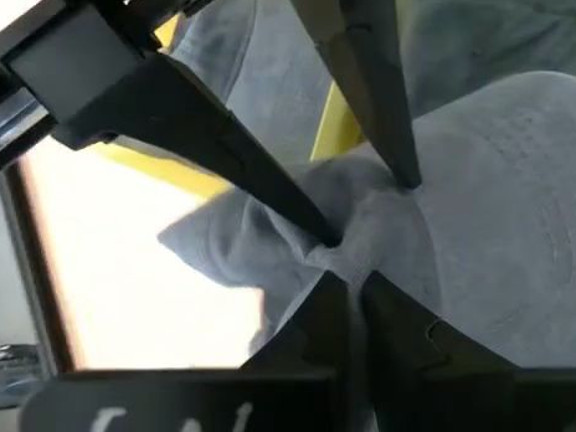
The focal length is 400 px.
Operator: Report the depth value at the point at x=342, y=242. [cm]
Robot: 11.7cm.
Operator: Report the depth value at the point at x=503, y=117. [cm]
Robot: 13.7cm.
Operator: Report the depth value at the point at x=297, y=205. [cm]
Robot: 11.9cm.
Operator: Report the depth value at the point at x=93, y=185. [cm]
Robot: 41.9cm.
